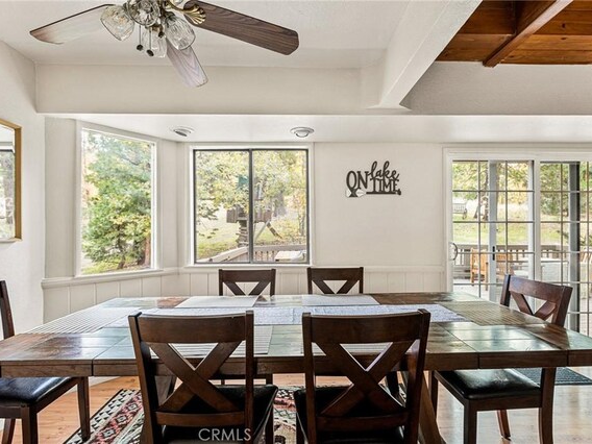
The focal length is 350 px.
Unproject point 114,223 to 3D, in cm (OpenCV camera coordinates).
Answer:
(-168, 1, 324)

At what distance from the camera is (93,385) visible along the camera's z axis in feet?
9.48

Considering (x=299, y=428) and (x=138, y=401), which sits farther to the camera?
(x=138, y=401)

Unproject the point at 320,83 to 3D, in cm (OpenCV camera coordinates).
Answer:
(18, -103, 261)

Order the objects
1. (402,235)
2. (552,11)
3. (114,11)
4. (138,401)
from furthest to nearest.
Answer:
(402,235) > (138,401) > (552,11) > (114,11)

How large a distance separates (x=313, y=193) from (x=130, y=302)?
2002mm

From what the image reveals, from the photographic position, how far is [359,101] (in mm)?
2613

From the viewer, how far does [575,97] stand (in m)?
2.62

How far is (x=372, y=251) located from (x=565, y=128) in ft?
6.57

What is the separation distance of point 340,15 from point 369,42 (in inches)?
14.3

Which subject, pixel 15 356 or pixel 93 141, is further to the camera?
pixel 93 141

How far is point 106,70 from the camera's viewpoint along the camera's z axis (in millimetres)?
2596

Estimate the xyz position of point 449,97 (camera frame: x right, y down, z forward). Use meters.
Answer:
(1.17, -0.94, 2.64)

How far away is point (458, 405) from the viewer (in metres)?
2.53

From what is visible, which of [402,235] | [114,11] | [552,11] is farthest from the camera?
[402,235]

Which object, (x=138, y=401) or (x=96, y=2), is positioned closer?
(x=96, y=2)

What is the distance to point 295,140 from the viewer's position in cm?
354

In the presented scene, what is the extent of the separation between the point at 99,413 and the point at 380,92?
2998 mm

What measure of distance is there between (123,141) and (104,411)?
2.26 metres

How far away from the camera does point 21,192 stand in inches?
97.2

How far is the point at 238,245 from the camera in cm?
373

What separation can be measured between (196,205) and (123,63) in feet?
5.04

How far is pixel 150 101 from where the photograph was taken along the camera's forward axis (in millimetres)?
2610
